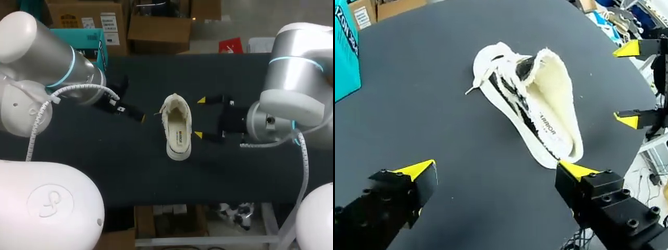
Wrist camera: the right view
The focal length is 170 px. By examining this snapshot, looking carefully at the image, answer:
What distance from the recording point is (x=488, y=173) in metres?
0.264

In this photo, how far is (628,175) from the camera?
3.882ft

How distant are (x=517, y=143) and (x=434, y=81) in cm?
19.1

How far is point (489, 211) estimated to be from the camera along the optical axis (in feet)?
0.793

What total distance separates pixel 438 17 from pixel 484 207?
1.525 ft

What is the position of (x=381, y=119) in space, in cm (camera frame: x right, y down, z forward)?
(-21.4, -0.3, 25.4)

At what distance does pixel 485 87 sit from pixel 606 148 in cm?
28.9

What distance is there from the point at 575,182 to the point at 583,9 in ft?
4.788

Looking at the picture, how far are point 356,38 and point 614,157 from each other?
699 millimetres

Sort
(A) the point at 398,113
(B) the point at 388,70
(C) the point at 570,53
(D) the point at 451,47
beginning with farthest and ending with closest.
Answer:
(C) the point at 570,53 → (D) the point at 451,47 → (B) the point at 388,70 → (A) the point at 398,113

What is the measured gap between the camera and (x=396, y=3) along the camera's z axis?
3.222 feet

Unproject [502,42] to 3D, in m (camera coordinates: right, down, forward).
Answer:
(0.003, -0.201, 0.381)

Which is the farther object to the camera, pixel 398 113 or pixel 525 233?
pixel 398 113

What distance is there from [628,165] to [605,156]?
0.290 feet

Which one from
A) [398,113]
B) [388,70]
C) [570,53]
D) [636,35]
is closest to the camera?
[398,113]

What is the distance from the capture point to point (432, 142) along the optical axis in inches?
10.33

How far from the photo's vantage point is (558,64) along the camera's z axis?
0.717 ft

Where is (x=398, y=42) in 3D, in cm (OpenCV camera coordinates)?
(-25.0, -19.3, 32.3)

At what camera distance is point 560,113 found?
11.34 inches

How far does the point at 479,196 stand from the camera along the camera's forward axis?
0.813 ft

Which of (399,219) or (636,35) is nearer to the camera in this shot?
(399,219)

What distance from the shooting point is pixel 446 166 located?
0.254 m

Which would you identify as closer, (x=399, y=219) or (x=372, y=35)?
(x=399, y=219)
